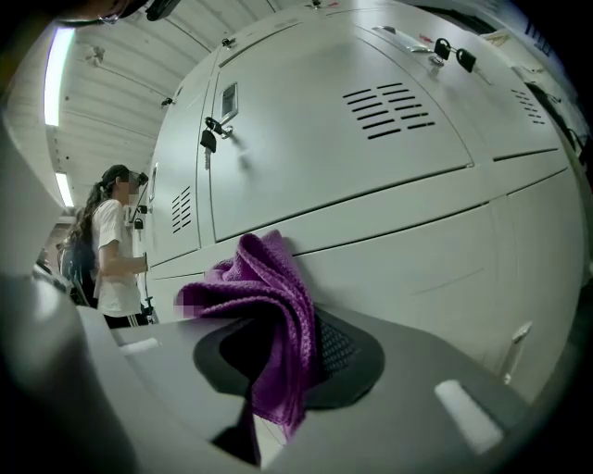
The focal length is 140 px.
[request] Locate a locker door and estimate the distance from the camera (m).
[reply] (408, 268), 0.080m
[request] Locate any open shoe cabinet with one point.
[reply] open shoe cabinet not found
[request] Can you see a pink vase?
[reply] no
[request] Give an estimate of the distance between the surface at (276, 171) and the surface at (354, 166). (Unit: m)
[reply] 0.066m
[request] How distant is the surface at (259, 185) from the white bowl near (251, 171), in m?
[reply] not in frame
[request] distance from camera to the surface at (251, 163), in m?
[reply] 0.130m
